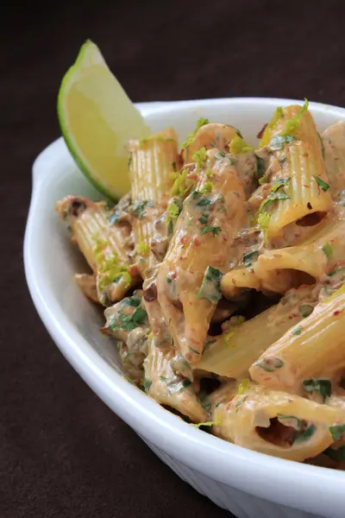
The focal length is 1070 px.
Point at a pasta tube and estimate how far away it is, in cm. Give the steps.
Pixel: (200, 253)
Endpoints: (185, 358), (222, 158)
Size in pixels = sqrt((222 - 185)**2 + (358 - 158)**2) = 203 px
Real size ~ 4.3 cm
Depth = focal length * real size / size in pixels = 1070 * 4.3 / 203 = 22.7 cm
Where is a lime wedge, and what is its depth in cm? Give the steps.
Pixel: (97, 122)
Endpoints: (84, 44), (115, 198)
Size in pixels = sqrt((115 - 84)**2 + (198 - 44)**2) = 157 px
Real size ~ 4.3 cm
Depth = focal length * real size / size in pixels = 1070 * 4.3 / 157 = 29.3 cm
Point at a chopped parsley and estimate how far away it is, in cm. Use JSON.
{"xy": [128, 320], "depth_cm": 24.4}
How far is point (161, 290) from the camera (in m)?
0.23
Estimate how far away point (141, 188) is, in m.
0.27
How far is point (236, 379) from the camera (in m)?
0.22
